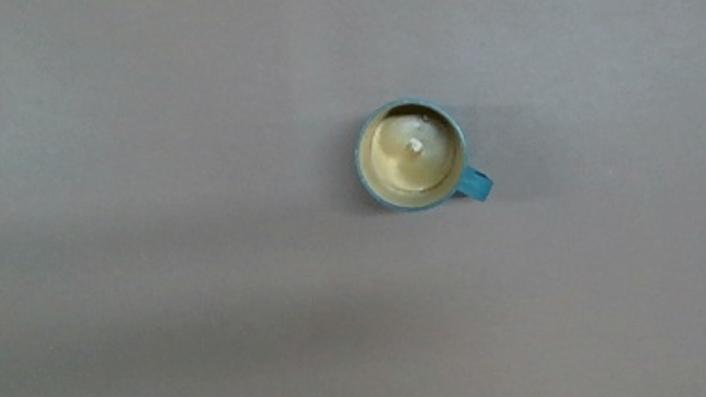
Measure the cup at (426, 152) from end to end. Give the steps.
True size ≈ 9.2 cm
Edges: (355, 163), (467, 146)
Size in pixels = √((467 - 355)² + (163 - 146)²) = 113 px
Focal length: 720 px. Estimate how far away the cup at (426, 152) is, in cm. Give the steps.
Distance from the camera = focal length · true size / size in pixels = 720 · 9.2 / 113 = 58.6 cm
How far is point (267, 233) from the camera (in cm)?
62.3
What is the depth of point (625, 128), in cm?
61.8
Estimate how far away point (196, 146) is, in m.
0.614
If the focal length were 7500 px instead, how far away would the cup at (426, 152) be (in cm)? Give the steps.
Distance from the camera = focal length · true size / size in pixels = 7500 · 9.2 / 113 = 610.6 cm
